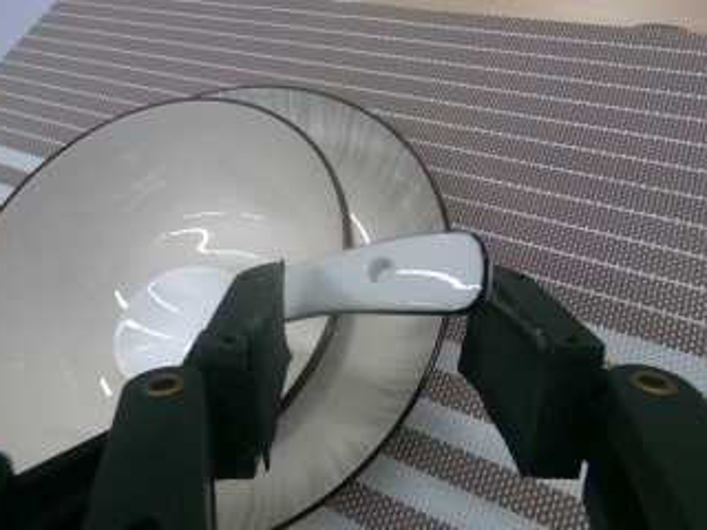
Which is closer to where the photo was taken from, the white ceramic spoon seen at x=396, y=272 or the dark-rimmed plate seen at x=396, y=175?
The white ceramic spoon

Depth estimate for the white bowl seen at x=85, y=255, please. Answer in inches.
6.3 in

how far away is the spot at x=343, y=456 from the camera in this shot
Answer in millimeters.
143 mm

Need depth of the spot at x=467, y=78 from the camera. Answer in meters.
0.235 m

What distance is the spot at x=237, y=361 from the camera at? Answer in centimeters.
7.0 cm

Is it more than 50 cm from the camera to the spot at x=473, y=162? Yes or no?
No

